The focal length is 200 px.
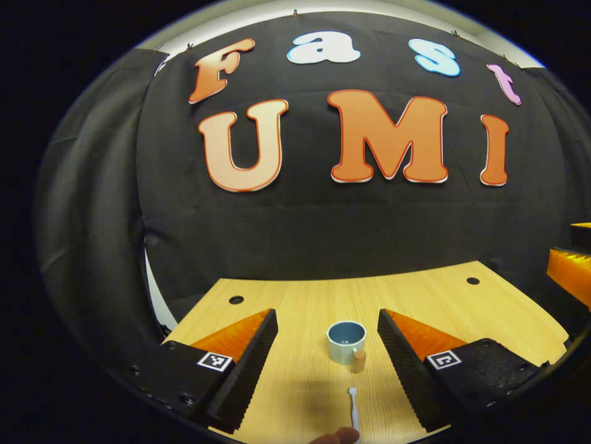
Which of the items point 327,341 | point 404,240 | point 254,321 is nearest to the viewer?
point 254,321

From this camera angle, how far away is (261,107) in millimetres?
531

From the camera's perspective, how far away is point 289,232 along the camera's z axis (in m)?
0.653

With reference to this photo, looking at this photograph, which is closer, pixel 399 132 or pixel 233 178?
pixel 399 132

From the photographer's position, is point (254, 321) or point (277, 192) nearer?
point (254, 321)

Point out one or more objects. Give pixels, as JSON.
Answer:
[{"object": "white toothbrush", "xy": [354, 410]}, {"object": "blue cup", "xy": [346, 341]}]

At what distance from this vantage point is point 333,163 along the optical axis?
55.5 centimetres

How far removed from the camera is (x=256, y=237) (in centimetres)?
67.8

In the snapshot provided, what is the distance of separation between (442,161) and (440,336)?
0.627 m

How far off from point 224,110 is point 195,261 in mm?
648

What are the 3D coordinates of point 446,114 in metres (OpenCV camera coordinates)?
(0.474, -0.418, 0.412)

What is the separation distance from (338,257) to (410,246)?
0.852 ft

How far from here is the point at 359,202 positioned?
58.0 centimetres

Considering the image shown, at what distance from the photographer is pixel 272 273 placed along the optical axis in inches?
28.19

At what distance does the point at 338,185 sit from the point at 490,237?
0.694 metres

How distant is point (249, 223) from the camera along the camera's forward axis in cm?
66.5

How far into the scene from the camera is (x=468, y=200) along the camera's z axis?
0.489 m

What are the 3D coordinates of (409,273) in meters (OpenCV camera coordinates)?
(0.414, 0.218, 0.616)
